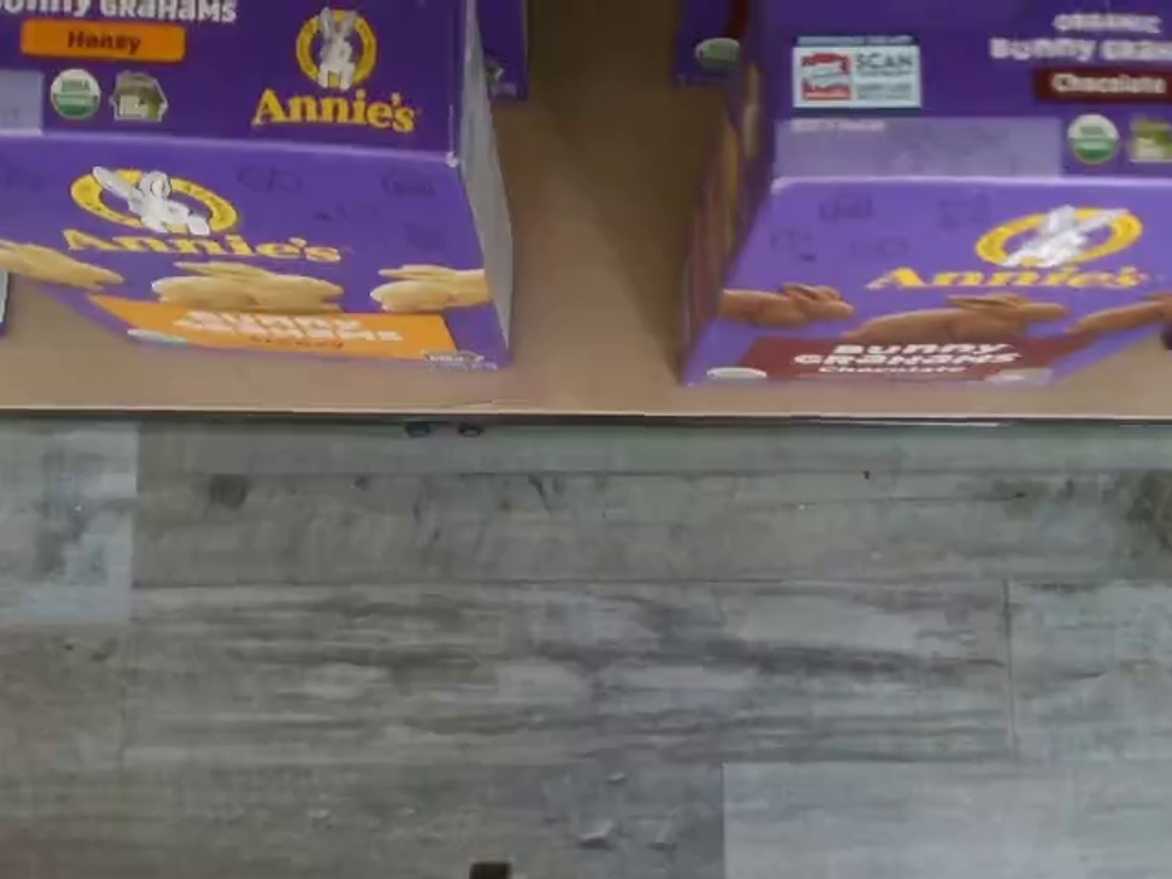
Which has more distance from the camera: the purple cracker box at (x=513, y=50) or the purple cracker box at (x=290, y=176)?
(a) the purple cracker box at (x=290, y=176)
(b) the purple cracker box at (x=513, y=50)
(b)
